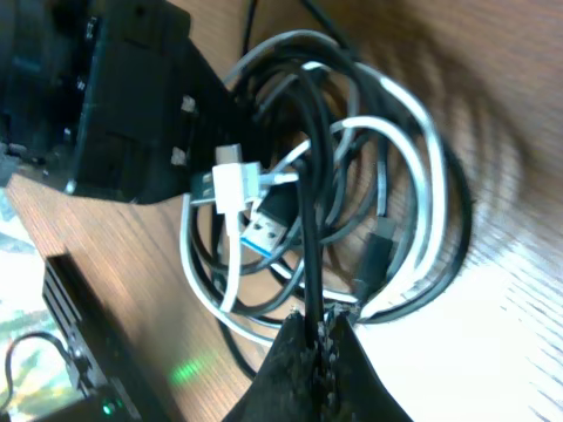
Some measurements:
the spot at pixel (126,349) or the spot at pixel (528,319) farther away - the spot at pixel (126,349)
depth to the spot at pixel (278,143) - 212 mm
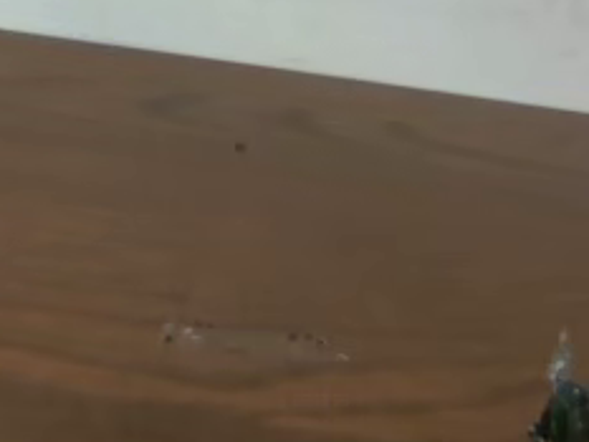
the spot at pixel (170,147) or the spot at pixel (168,359) farther away - the spot at pixel (170,147)
depth to the spot at pixel (130,223) - 413 mm
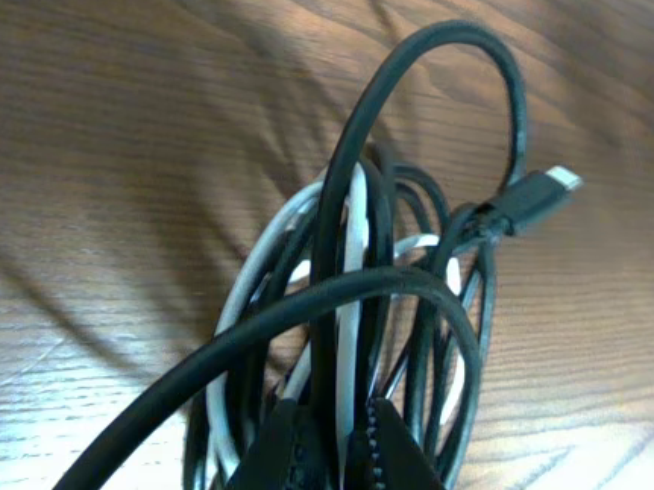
the spot at pixel (498,281) or the spot at pixel (289,87) farther away - the spot at pixel (498,281)
depth to the spot at pixel (252,334) - 86 mm
